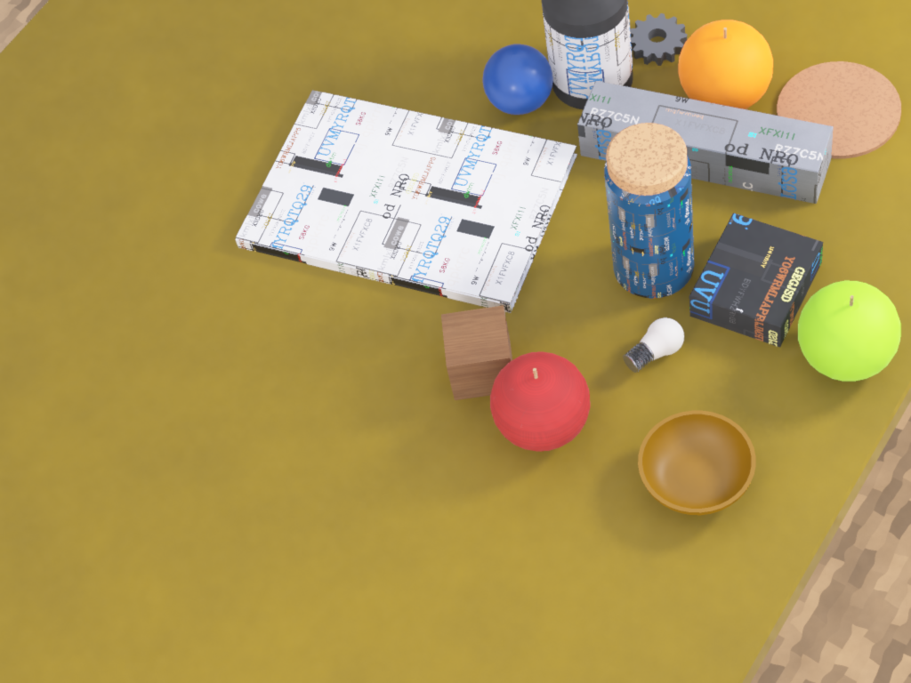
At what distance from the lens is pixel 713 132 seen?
1.457 meters

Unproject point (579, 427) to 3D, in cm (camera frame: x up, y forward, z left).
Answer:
(-6.1, 133.8, -8.8)

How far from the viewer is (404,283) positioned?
1.458 meters

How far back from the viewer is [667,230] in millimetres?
1354

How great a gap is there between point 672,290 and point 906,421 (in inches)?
42.80

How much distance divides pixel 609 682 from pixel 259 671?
0.241 metres

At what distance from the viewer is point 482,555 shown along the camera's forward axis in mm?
1328

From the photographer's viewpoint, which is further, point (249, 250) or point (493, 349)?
point (249, 250)

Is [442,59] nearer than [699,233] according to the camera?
No

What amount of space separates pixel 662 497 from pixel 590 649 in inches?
4.75

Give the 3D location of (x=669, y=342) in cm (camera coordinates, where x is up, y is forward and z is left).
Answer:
(-0.1, 137.9, -15.6)

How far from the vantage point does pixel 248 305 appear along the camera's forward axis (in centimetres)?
147.3

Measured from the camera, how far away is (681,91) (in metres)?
1.536

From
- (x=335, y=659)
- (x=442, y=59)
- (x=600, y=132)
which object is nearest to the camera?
(x=335, y=659)

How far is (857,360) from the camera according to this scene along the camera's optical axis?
1322mm

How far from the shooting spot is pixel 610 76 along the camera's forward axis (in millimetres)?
1508

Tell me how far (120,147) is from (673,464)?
554mm
